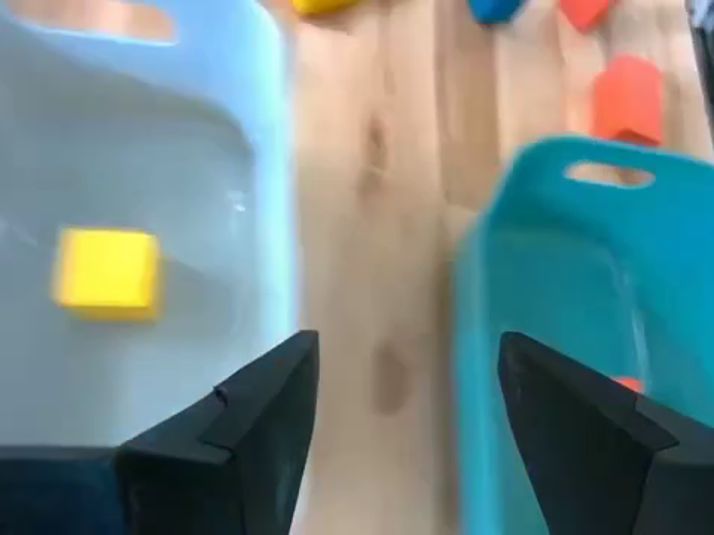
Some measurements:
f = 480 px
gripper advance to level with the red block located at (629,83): 0.25 m
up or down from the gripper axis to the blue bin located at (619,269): down
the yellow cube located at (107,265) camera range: 0.18 m
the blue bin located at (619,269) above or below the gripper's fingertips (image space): above
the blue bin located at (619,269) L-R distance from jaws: right 0.14 m
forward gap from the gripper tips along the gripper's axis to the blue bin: 0.17 m
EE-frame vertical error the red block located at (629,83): up 0.06 m
